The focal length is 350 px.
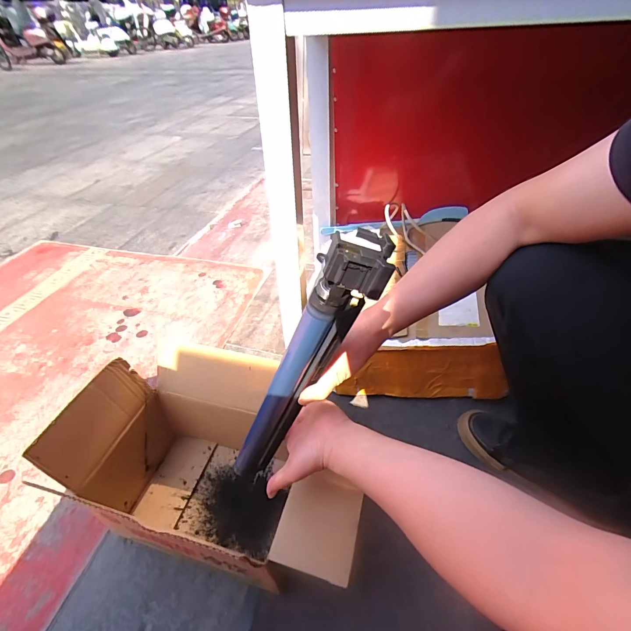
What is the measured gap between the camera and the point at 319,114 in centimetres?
105.7

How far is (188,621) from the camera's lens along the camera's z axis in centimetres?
51.1

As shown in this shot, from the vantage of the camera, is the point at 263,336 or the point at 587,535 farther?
the point at 263,336

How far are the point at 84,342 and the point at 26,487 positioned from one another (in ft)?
1.305

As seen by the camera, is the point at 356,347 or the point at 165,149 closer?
the point at 356,347

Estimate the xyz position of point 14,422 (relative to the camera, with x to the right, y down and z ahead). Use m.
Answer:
(-0.668, 0.238, 0.774)

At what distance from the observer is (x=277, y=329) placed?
38.83 inches

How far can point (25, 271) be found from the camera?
4.111 feet

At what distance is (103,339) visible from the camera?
0.968m

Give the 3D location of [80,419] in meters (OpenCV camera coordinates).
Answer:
(-0.353, 0.156, 0.525)

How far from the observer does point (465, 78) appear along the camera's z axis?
1237 millimetres

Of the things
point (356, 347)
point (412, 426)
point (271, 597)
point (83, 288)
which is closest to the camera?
point (356, 347)

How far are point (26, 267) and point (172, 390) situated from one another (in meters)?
1.060

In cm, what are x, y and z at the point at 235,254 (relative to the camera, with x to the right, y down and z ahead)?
(-29.6, -22.6, 129.0)

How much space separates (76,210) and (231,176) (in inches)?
29.74

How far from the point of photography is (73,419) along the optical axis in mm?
517

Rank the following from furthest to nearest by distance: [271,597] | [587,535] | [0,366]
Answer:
[0,366]
[271,597]
[587,535]

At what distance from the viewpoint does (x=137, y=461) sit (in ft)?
2.064

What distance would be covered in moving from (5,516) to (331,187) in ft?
3.373

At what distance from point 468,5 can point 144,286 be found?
1071mm

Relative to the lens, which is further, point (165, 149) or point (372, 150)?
point (165, 149)

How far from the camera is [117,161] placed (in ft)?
6.560

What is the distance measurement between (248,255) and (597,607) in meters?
1.232
